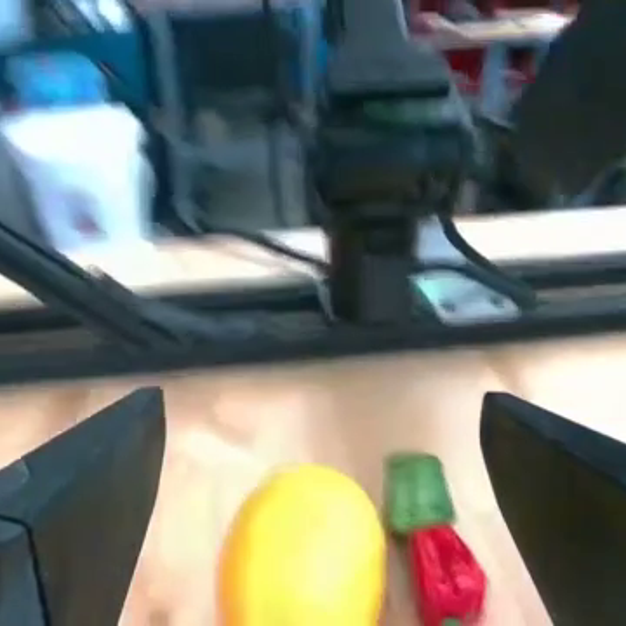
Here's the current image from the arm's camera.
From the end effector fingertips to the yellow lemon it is 3.1 inches.
